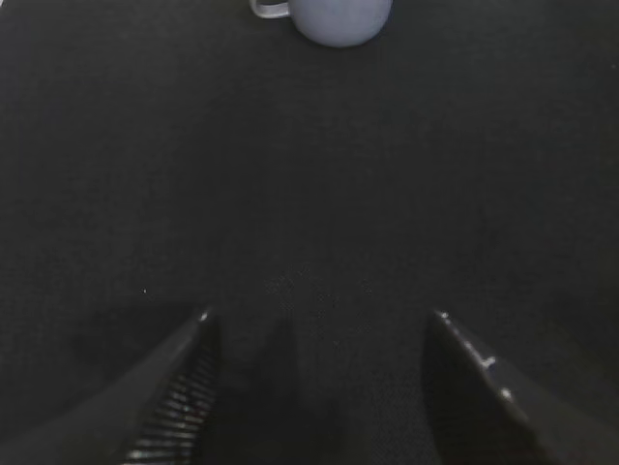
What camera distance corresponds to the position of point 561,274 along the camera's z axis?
294 millimetres

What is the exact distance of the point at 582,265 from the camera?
0.976 feet

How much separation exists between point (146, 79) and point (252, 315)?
22.1cm

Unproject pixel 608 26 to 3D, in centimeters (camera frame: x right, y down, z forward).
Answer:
(26.5, -16.8, 42.4)

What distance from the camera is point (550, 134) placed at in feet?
1.164

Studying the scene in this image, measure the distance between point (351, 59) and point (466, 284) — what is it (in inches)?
8.35

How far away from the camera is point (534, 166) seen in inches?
13.34

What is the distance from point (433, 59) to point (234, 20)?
0.177 metres

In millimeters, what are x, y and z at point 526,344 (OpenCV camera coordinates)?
(123, 72, 271)

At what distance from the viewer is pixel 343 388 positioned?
0.258 m

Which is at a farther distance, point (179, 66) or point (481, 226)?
point (179, 66)

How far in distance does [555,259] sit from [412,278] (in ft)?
0.301

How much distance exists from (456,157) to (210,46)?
8.87 inches

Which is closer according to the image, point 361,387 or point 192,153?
point 361,387

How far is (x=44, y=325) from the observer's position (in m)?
0.275

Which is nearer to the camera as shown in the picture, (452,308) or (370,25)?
(452,308)

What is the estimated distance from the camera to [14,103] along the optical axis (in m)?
0.369

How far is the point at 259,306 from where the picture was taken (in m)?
0.282

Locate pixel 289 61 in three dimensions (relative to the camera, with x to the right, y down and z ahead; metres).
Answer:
(-0.017, -0.129, 0.398)

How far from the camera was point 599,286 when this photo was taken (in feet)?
0.952

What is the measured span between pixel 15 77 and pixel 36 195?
0.413 feet
